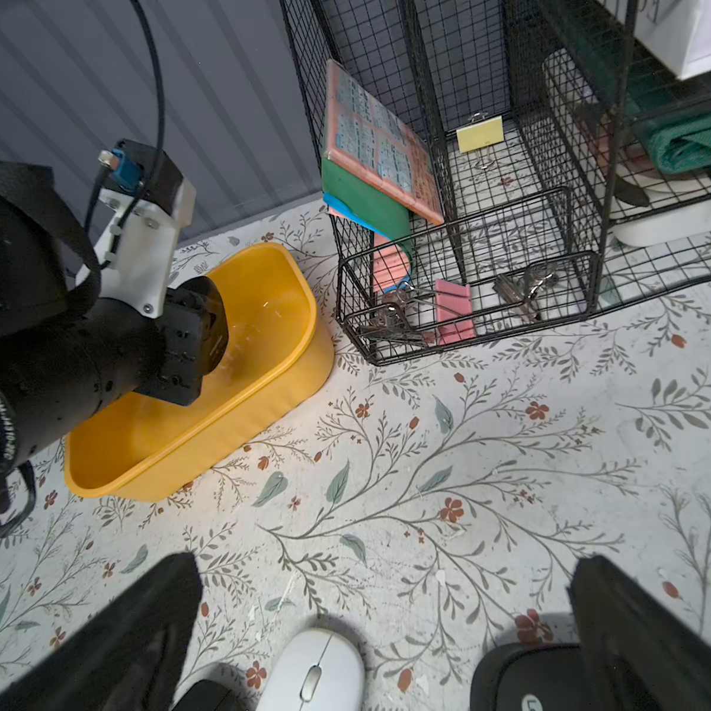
[request] left or right of the jaws: the white mouse @ 317,675
[reply] Left.
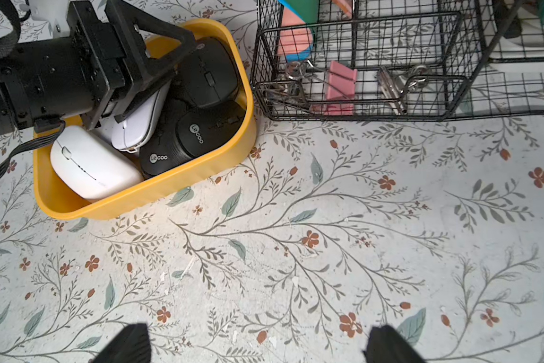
[request] left or right of the jaws: the black mice @ 206,81
[reply] Left.
